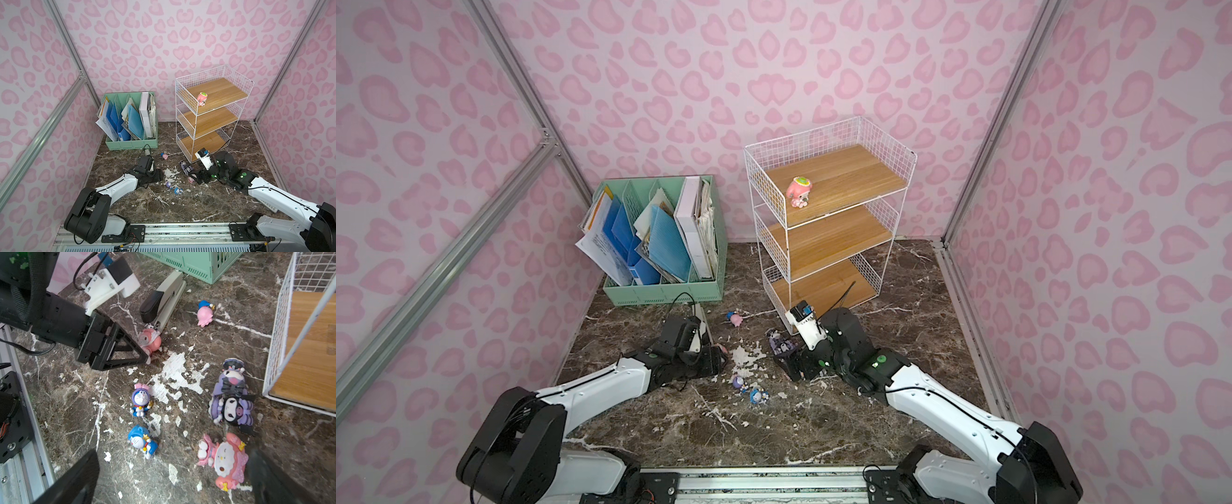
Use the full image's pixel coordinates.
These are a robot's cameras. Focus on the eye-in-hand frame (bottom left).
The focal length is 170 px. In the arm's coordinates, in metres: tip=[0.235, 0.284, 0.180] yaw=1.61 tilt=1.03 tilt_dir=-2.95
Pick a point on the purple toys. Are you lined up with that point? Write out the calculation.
Purple toys: at (230, 394)
Going straight down, the gripper lands at: (201, 467)
Gap right in the image ~ 0.049 m
Gap up in the image ~ 0.084 m
Image right, in the arm's axes = (cos(yaw), sin(yaw)) = (cos(1.61), sin(1.61)) = (-0.039, 0.999)
Image up, in the arm's axes = (-sin(yaw), cos(yaw)) = (-0.999, -0.039)
Move = gap right * image right + gap up * image up = 0.049 * (-0.039, 0.999) + 0.084 * (-0.999, -0.039) = (-0.086, 0.046) m
Goal = tip + move = (0.235, 0.284) + (-0.086, 0.046) = (0.149, 0.330) m
Length of the move = sqrt((-0.086)**2 + 0.046**2) = 0.098 m
Lined up (within 0.02 m)? 0.098 >= 0.02, so no
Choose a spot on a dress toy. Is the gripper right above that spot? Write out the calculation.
Dress toy: at (222, 460)
Going straight down, the gripper lands at: (201, 467)
Gap right in the image ~ 0.028 m
Gap up in the image ~ 0.006 m
Image right, in the arm's axes = (cos(yaw), sin(yaw)) = (cos(1.61), sin(1.61)) = (-0.039, 0.999)
Image up, in the arm's axes = (-sin(yaw), cos(yaw)) = (-0.999, -0.039)
Move = gap right * image right + gap up * image up = 0.028 * (-0.039, 0.999) + 0.006 * (-0.999, -0.039) = (-0.007, 0.028) m
Goal = tip + move = (0.235, 0.284) + (-0.007, 0.028) = (0.228, 0.312) m
Length of the move = sqrt((-0.007)**2 + 0.028**2) = 0.029 m
Lined up (within 0.02 m)? 0.029 >= 0.02, so no
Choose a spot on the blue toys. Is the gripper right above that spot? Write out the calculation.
Blue toys: at (140, 398)
Going straight down, the gripper lands at: (201, 467)
Gap right in the image ~ -0.090 m
Gap up in the image ~ 0.090 m
Image right, in the arm's axes = (cos(yaw), sin(yaw)) = (cos(1.61), sin(1.61)) = (-0.039, 0.999)
Image up, in the arm's axes = (-sin(yaw), cos(yaw)) = (-0.999, -0.039)
Move = gap right * image right + gap up * image up = -0.090 * (-0.039, 0.999) + 0.090 * (-0.999, -0.039) = (-0.086, -0.093) m
Goal = tip + move = (0.235, 0.284) + (-0.086, -0.093) = (0.149, 0.191) m
Length of the move = sqrt((-0.086)**2 + (-0.093)**2) = 0.127 m
Lined up (within 0.02 m)? 0.127 >= 0.02, so no
